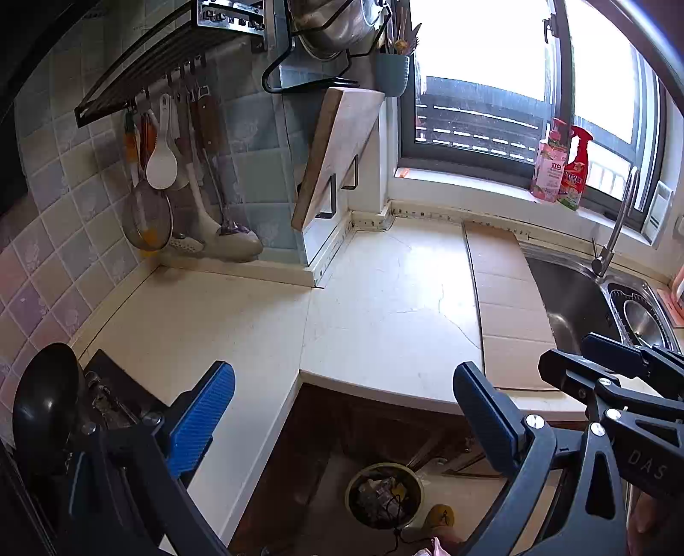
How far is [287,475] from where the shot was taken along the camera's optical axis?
453mm

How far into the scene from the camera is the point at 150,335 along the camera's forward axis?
0.444 meters

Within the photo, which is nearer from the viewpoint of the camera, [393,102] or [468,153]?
[393,102]

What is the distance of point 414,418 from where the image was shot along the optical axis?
403mm

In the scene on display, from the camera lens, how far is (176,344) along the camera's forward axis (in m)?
0.429

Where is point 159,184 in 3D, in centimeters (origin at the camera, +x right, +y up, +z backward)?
(-31.1, 18.1, -34.9)

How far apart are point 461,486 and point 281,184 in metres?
1.124

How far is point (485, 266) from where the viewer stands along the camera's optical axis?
52.3 cm

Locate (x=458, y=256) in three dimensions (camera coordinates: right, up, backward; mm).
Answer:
(274, 77, -568)

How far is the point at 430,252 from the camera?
1.915 ft

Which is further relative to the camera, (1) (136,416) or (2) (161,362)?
(2) (161,362)

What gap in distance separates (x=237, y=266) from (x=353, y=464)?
819mm

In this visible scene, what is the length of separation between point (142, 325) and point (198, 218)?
28.1cm

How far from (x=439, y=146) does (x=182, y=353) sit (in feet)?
2.875

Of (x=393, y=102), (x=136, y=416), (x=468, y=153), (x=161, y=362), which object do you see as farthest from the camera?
(x=468, y=153)

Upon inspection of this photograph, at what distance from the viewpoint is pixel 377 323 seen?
0.441 meters

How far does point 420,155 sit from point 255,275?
2.043ft

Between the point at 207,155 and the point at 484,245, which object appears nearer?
the point at 207,155

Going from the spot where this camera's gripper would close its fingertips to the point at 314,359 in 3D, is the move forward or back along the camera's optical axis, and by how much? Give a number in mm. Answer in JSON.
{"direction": "forward", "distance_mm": 265}

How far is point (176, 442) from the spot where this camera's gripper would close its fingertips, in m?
0.087

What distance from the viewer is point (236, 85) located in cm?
29.2

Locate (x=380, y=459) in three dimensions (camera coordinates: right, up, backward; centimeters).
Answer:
(12.6, -53.2, -70.2)

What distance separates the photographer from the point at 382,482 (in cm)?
72.3

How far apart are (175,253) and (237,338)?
348mm

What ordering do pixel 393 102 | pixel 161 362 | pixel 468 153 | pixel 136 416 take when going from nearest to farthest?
1. pixel 136 416
2. pixel 161 362
3. pixel 393 102
4. pixel 468 153

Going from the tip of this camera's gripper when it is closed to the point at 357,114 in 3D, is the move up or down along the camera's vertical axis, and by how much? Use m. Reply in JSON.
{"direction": "up", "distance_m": 0.309}

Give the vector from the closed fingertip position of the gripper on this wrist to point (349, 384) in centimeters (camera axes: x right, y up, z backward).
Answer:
(1.4, -10.1, -23.1)
